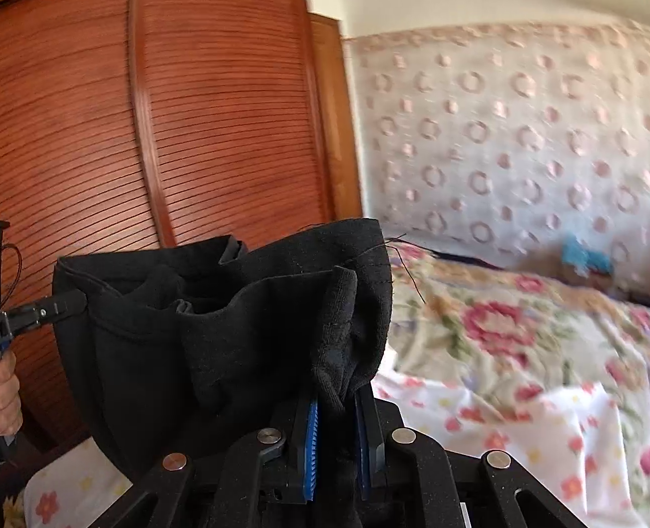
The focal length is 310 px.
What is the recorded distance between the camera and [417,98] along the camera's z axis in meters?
1.669

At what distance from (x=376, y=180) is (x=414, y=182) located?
29.2 centimetres

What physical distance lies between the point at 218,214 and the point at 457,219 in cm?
141.1

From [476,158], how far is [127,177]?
1689mm

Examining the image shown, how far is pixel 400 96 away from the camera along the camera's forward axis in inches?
68.11

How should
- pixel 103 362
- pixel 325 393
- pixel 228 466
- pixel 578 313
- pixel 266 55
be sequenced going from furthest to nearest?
pixel 266 55
pixel 578 313
pixel 103 362
pixel 325 393
pixel 228 466

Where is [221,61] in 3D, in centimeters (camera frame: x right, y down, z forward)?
(-35.0, -69.9, 84.3)

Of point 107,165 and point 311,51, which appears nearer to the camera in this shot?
point 107,165

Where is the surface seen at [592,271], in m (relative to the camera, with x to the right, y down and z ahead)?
(1.417, -0.015, 1.190)

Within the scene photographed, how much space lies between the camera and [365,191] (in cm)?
219.1

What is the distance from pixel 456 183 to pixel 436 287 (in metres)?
0.911

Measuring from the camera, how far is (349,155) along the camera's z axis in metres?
2.118

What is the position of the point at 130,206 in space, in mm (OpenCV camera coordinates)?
(-575, -187, 777)

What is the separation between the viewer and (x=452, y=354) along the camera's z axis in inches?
29.82

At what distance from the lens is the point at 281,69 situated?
1.021 metres

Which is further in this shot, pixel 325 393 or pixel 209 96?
pixel 209 96

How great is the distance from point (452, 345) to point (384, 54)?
1.858 metres

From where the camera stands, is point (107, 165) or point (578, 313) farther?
point (578, 313)

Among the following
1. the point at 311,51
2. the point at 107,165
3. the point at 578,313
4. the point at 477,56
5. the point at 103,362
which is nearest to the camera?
the point at 103,362

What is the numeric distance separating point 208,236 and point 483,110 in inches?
61.19

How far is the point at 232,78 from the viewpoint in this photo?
0.895m

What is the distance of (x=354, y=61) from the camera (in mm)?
1844

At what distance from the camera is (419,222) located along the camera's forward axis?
6.480ft
